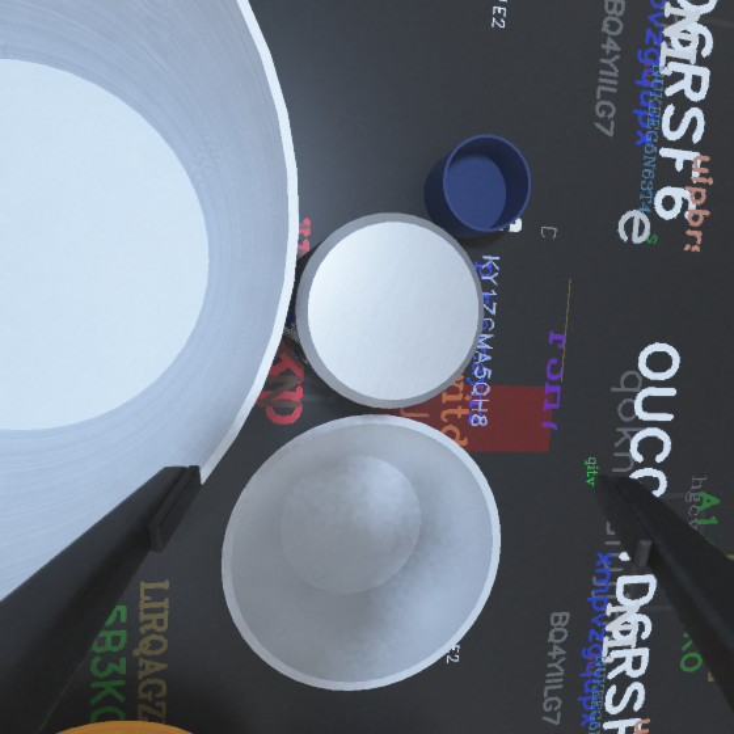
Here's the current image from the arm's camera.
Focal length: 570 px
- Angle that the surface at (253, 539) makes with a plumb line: 34 deg
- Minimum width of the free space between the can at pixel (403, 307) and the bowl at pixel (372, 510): 0.6in
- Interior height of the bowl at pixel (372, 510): 1.6in
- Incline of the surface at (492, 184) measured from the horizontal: 0 deg
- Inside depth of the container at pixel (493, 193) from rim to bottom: 1.0in
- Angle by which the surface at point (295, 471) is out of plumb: 36 deg
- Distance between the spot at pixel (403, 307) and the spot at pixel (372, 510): 6.3in
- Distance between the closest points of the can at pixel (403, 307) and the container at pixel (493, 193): 1.4in
